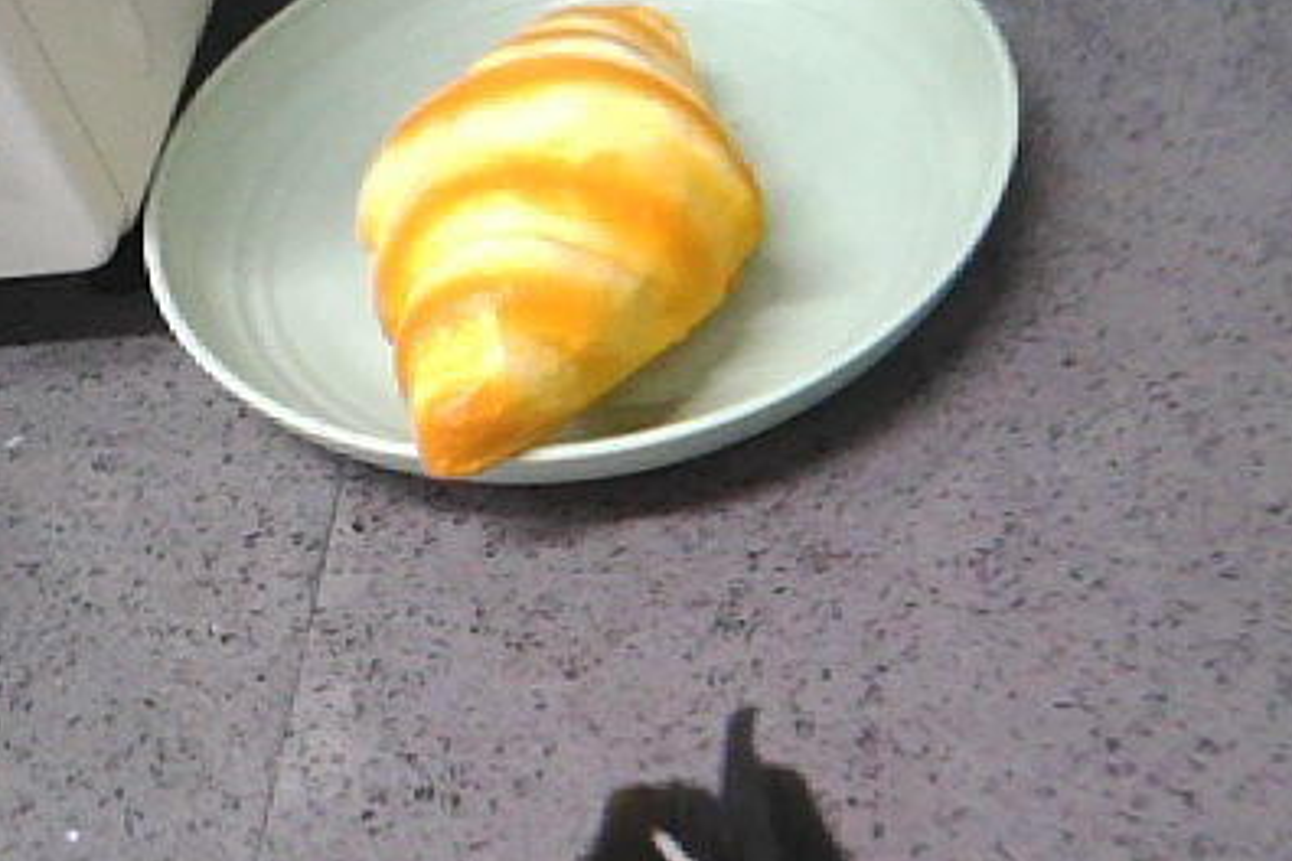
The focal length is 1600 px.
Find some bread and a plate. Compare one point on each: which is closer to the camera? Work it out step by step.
Bread: pixel (566, 207), depth: about 29.9 cm
Plate: pixel (856, 63), depth: about 38.8 cm
Comparison: 29.9 < 38.8
Closer: bread
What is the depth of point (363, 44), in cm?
41.2
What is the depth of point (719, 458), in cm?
32.9
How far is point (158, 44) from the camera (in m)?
0.37
